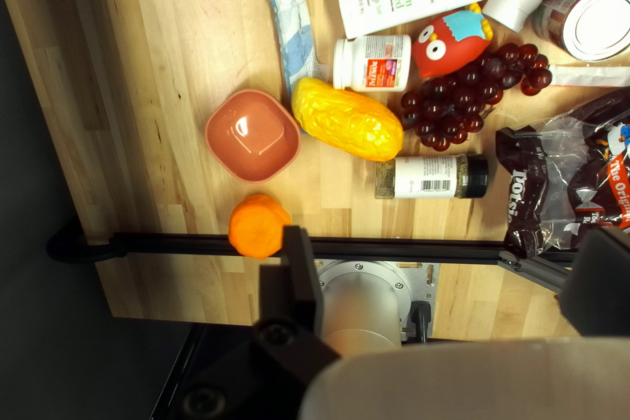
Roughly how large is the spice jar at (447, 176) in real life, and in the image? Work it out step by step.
Physical span ~ 10.5 cm
Opposite edges: (376, 176), (488, 176)
Span in the image = 488 - 376 = 112 px
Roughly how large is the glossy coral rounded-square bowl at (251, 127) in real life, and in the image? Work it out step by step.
Physical span ~ 9.5 cm
Opposite edges: (222, 104), (283, 168)
Span in the image = sqrt((283 - 222)**2 + (168 - 104)**2) = 88 px
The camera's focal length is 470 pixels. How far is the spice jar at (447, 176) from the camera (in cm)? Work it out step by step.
Distance = focal length * physical span / span in the image = 470 * 10.5 / 112 = 44.1 cm
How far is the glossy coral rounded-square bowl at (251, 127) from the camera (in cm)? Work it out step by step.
Distance = focal length * physical span / span in the image = 470 * 9.5 / 88 = 50.7 cm
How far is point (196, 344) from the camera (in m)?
1.09
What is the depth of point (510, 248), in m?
0.50
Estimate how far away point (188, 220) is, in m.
0.62
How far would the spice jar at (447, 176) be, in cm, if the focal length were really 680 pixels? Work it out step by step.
Distance = focal length * physical span / span in the image = 680 * 10.5 / 112 = 63.8 cm
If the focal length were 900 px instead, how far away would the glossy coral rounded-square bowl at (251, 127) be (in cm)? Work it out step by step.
Distance = focal length * physical span / span in the image = 900 * 9.5 / 88 = 97.2 cm
